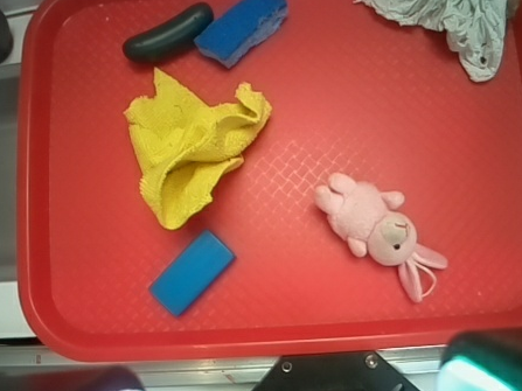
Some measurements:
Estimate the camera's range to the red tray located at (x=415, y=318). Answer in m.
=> around 0.291 m
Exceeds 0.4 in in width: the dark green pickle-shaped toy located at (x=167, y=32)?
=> yep
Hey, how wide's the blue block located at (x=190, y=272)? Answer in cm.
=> around 3.1 cm
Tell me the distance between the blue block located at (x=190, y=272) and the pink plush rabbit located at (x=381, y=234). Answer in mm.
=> around 141 mm
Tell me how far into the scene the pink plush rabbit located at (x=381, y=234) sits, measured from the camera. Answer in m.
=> around 0.272 m
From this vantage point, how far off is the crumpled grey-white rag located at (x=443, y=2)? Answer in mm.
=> around 283 mm
